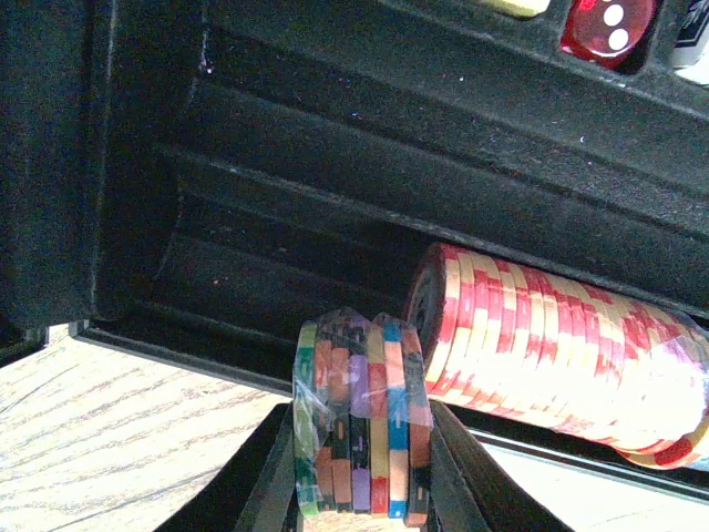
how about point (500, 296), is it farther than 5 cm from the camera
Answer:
yes
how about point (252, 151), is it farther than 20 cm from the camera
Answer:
no
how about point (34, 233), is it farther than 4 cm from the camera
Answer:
yes
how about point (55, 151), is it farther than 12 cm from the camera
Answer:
no
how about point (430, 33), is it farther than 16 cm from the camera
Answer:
no
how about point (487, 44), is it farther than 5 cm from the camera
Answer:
yes
